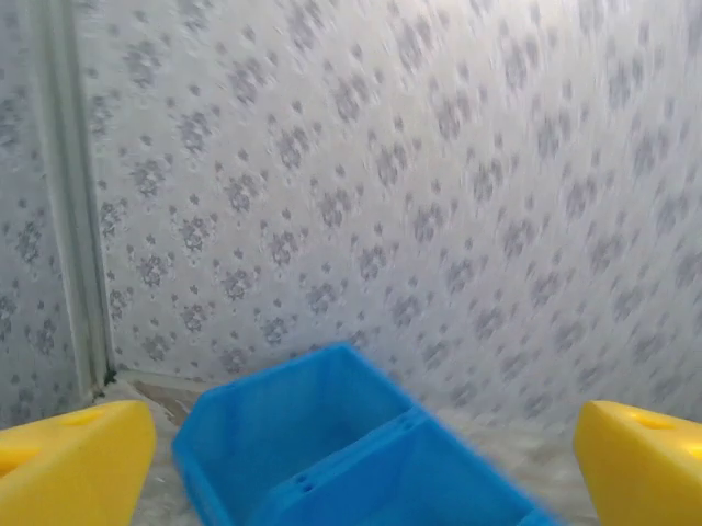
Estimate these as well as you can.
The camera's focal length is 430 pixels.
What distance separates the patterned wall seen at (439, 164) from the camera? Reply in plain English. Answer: The range from the camera to the patterned wall seen at (439, 164) is 509 millimetres.
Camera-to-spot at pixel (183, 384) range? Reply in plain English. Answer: In this image, the depth of the spot at pixel (183, 384) is roughly 626 millimetres.
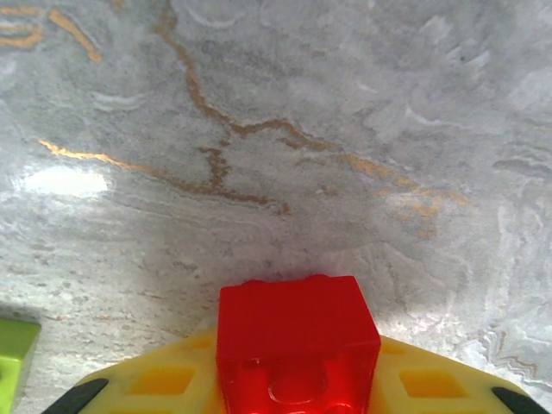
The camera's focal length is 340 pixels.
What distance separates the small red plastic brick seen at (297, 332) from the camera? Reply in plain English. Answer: The range from the camera to the small red plastic brick seen at (297, 332) is 69 millimetres.
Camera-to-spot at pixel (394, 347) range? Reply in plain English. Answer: In this image, the depth of the spot at pixel (394, 347) is roughly 71 millimetres.
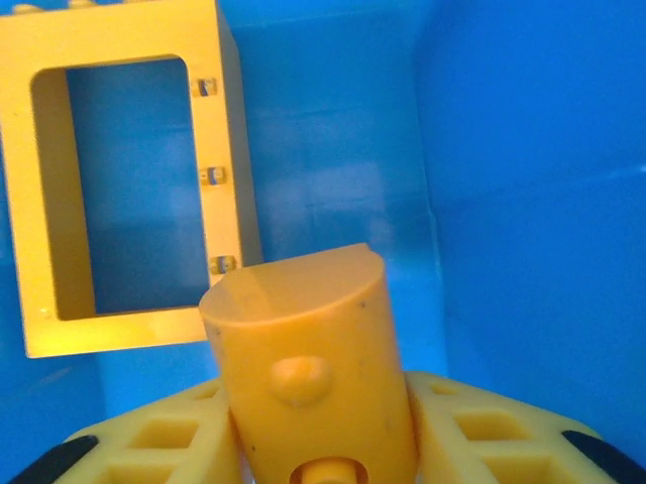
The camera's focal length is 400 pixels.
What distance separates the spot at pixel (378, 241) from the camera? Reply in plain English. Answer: The range from the camera to the spot at pixel (378, 241) is 140 millimetres.
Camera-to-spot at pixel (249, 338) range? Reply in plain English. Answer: In this image, the depth of the spot at pixel (249, 338) is roughly 61 millimetres.
